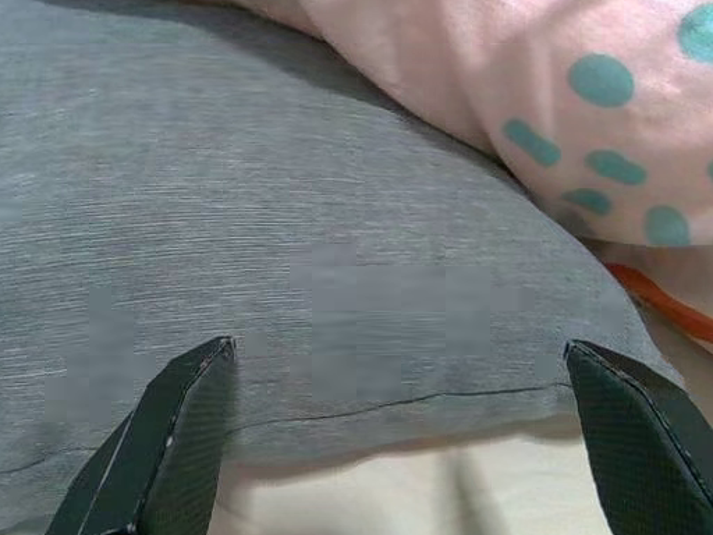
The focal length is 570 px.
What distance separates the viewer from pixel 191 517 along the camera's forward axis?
0.270 feet

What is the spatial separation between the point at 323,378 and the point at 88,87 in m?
0.095

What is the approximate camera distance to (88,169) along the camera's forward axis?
127 millimetres

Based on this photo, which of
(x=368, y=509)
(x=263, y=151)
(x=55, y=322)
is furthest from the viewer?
(x=368, y=509)

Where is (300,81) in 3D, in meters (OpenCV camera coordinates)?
(-0.016, -0.051, 0.157)

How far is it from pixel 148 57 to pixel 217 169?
0.160 feet

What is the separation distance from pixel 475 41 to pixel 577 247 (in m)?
0.068

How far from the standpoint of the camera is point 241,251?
0.416 feet

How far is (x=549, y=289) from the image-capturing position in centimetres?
14.6

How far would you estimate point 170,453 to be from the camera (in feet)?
0.249

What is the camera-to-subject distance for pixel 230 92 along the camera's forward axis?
5.89 inches

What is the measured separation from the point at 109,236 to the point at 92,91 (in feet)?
0.152

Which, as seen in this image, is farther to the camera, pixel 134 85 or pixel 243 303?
pixel 134 85

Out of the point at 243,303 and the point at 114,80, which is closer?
the point at 243,303

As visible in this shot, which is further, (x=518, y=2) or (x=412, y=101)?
(x=412, y=101)

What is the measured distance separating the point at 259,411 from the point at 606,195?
103mm

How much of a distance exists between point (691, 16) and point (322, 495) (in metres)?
0.156

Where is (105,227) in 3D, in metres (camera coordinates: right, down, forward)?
(-0.054, -0.008, 0.121)

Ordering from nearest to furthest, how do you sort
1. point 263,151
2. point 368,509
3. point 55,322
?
point 55,322
point 263,151
point 368,509

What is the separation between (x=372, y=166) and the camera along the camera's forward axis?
0.478 ft

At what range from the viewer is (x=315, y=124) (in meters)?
0.148

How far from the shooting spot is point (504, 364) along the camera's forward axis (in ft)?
0.450

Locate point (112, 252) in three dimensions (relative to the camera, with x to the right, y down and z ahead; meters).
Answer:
(-0.051, -0.003, 0.119)
